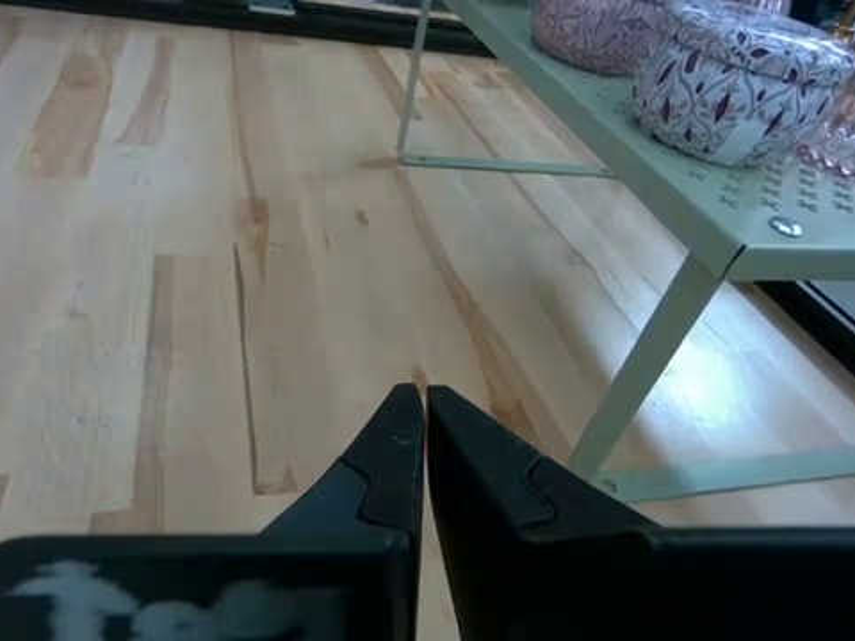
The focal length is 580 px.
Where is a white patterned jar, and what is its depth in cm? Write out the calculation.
Location: (741, 73)
Edge pixels: (651, 53), (823, 117)
Size in pixels = √((823 - 651)² + (117 - 53)²) = 184 px
Real size ≈ 5.5 cm
Depth = focal length × real size / size in pixels = 580 × 5.5 / 184 = 17.3 cm
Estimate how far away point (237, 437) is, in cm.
24.2
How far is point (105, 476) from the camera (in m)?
0.218
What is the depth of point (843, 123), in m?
0.219
